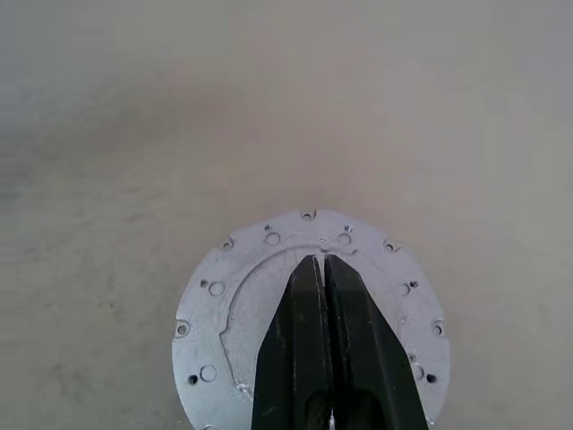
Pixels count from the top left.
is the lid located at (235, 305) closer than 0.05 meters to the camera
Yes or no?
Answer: No
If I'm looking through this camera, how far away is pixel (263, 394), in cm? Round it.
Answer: ~6 centimeters
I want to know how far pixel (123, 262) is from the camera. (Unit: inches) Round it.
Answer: ~7 inches
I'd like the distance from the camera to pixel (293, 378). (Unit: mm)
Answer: ~60 millimeters
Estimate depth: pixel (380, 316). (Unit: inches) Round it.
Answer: ~3 inches
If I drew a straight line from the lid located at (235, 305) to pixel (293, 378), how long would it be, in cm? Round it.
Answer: ~5 centimeters
